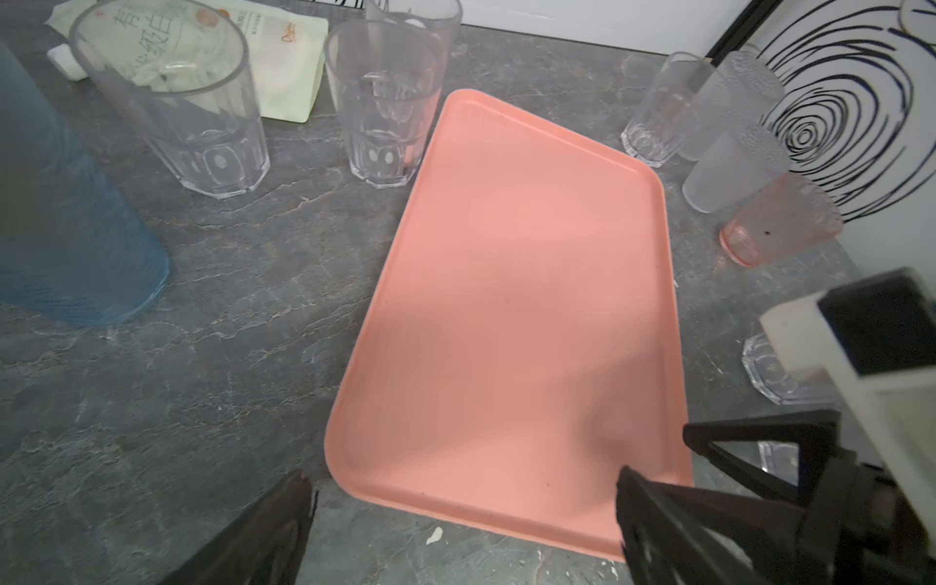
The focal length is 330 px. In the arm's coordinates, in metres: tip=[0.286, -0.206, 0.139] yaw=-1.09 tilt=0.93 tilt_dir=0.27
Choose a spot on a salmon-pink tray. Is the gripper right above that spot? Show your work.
Salmon-pink tray: pixel (512, 386)
Spot straight below the gripper: (405, 473)
Error right in the image ≈ 0.078 m
Error up in the image ≈ 0.055 m
Image right, in the arm's axes = (cos(yaw), sin(yaw)) = (cos(-1.09), sin(-1.09)) = (0.462, -0.887)
Image up, in the arm's axes = (-sin(yaw), cos(yaw)) = (0.887, 0.462)
Move = error right · image right + error up · image up = 0.078 · (0.462, -0.887) + 0.055 · (0.887, 0.462) = (0.085, -0.044) m
Goal = tip + move = (0.286, -0.206) + (0.085, -0.044) = (0.371, -0.250) m
Distance to move = √(0.085² + (-0.044)²) = 0.096 m
Lined up (within 0.02 m)? 0.096 ≥ 0.02, so no
